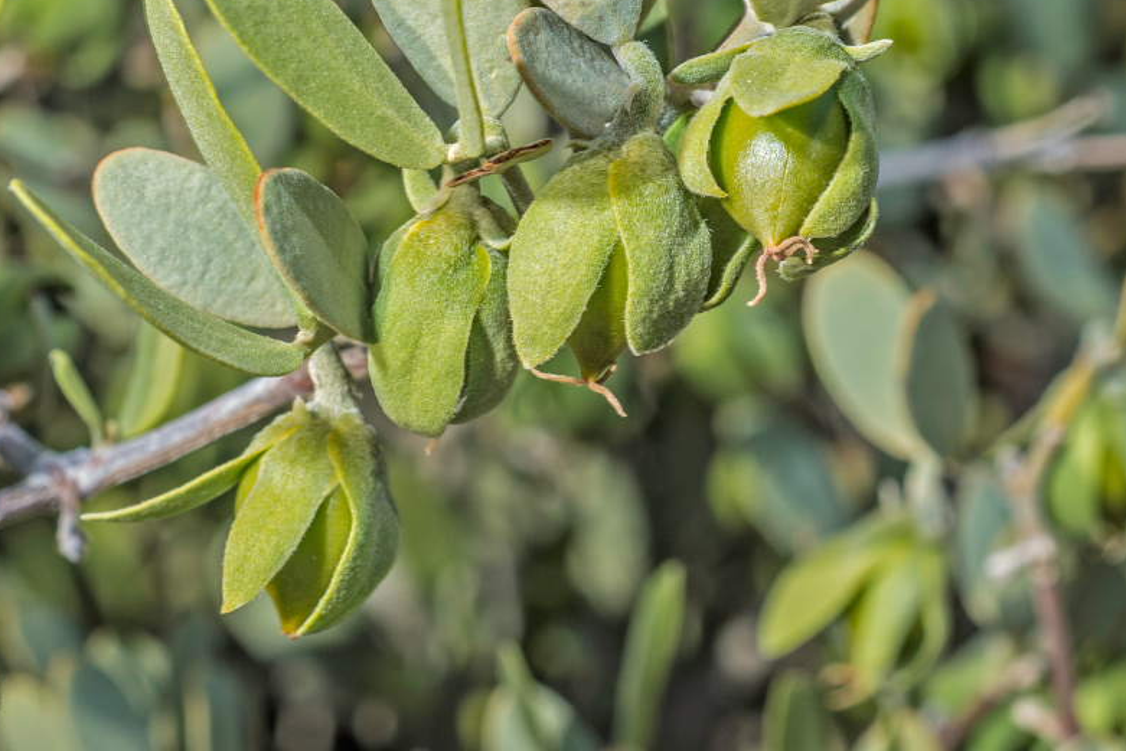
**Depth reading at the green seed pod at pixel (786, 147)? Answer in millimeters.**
around 137 mm

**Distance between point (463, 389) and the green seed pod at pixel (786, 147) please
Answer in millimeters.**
around 30 mm

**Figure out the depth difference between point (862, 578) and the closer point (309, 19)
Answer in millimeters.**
around 101 mm

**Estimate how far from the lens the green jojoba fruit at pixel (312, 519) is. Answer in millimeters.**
around 146 mm

